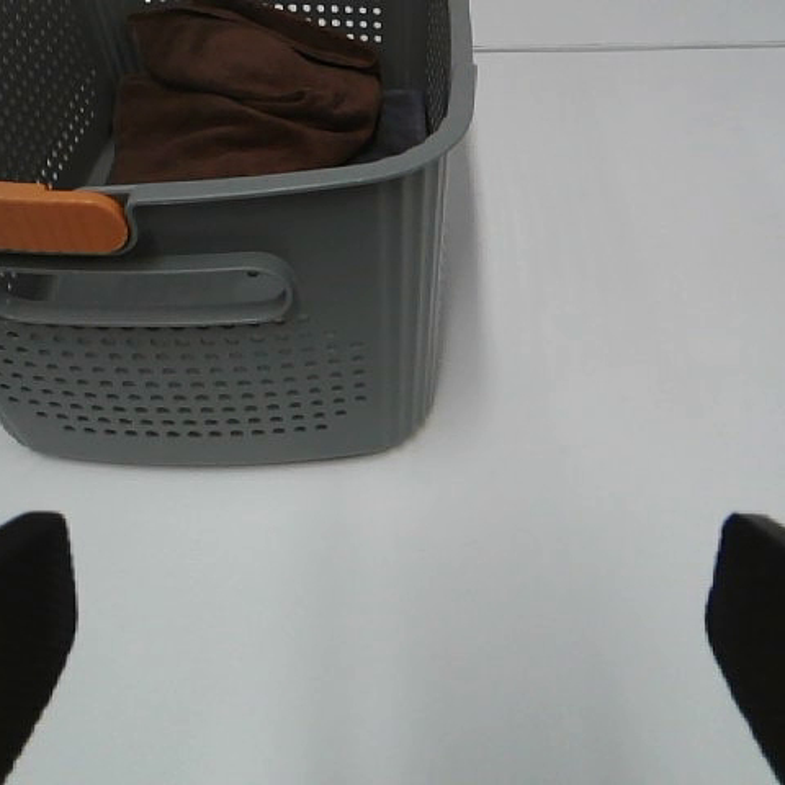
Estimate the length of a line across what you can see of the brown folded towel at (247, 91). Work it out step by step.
Actual size ~ 17.9 cm
Edges: (118, 91), (381, 91)
Size in the image = 381 - 118 = 263 px
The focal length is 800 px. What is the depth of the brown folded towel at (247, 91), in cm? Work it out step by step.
Distance from the camera = focal length * actual size / size in the image = 800 * 17.9 / 263 = 54.4 cm
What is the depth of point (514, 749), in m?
0.325
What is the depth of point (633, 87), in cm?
60.5
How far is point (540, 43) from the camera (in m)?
0.650
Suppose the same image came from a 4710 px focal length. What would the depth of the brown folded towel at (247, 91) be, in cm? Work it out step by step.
Distance from the camera = focal length * actual size / size in the image = 4710 * 17.9 / 263 = 320.6 cm
